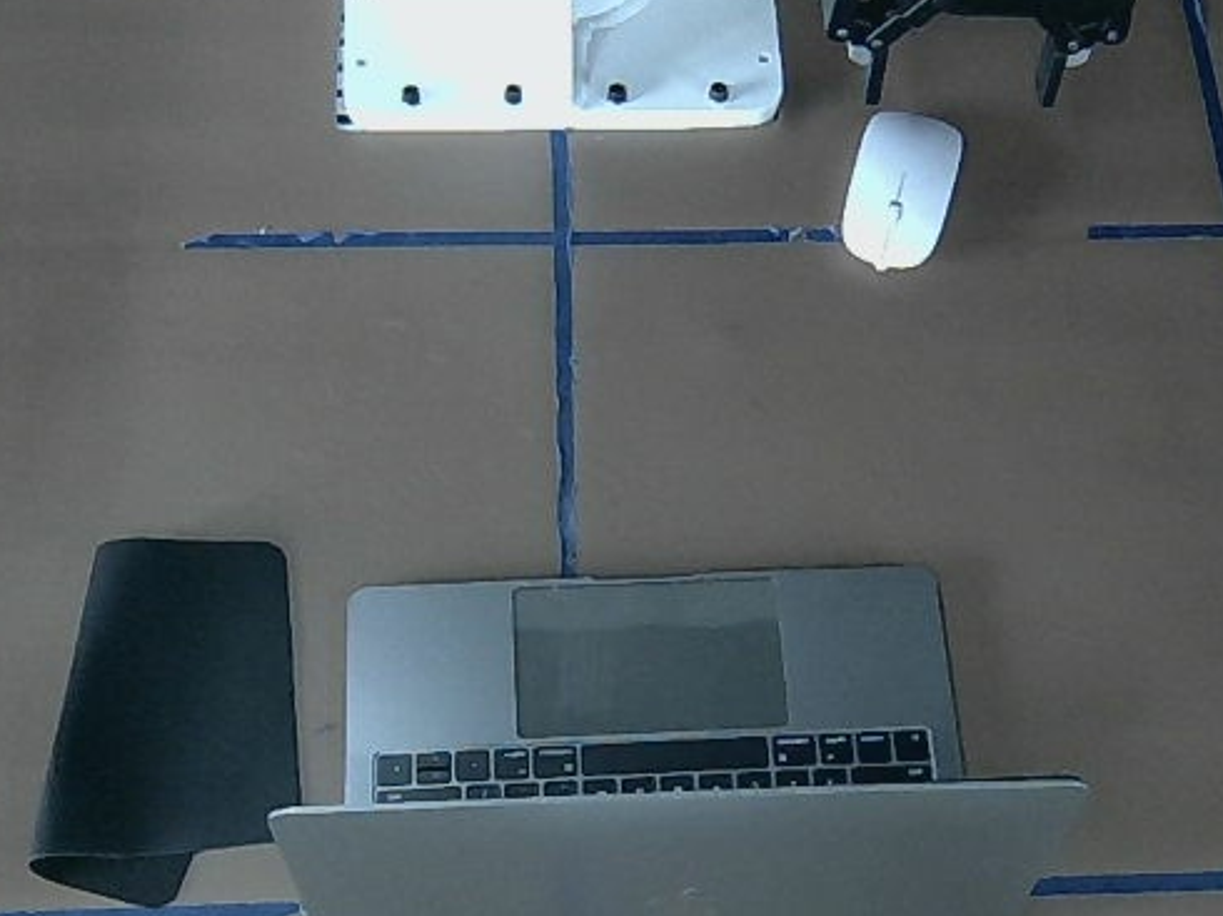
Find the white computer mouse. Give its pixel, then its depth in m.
(907, 168), 1.001 m
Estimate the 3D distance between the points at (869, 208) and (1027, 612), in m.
0.261
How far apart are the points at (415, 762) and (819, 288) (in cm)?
36.7
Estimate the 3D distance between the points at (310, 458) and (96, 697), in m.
0.177
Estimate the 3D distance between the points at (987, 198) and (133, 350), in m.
0.499
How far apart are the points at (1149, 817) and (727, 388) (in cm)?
32.7
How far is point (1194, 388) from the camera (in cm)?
97.3
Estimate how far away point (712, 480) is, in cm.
93.3
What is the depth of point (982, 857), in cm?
68.9
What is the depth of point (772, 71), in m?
1.039
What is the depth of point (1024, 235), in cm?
101.3
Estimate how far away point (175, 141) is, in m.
1.015
